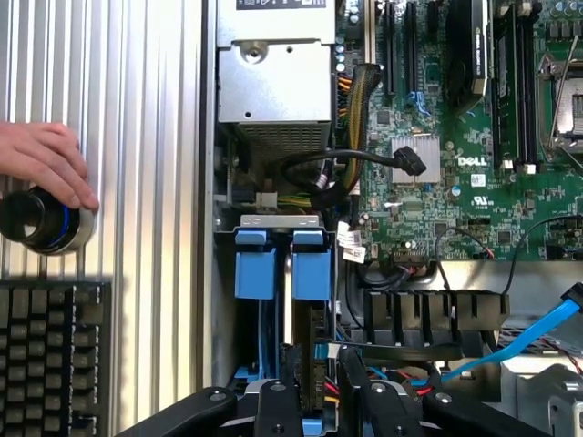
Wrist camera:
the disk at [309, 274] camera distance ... 20.2 centimeters
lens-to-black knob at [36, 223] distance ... 32.8 centimeters
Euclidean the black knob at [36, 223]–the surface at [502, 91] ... 44.4 centimeters
